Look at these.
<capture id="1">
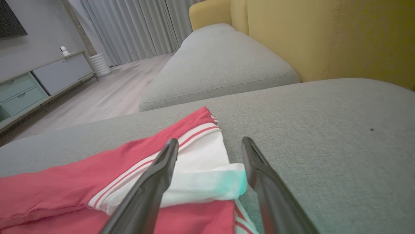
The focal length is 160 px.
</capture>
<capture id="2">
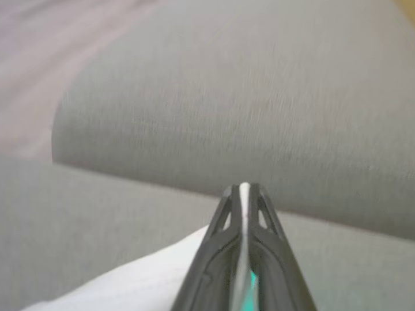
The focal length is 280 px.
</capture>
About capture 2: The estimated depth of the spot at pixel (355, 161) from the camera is 0.280m.
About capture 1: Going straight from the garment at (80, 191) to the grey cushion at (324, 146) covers 0.264m.
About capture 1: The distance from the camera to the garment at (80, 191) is 0.159m.
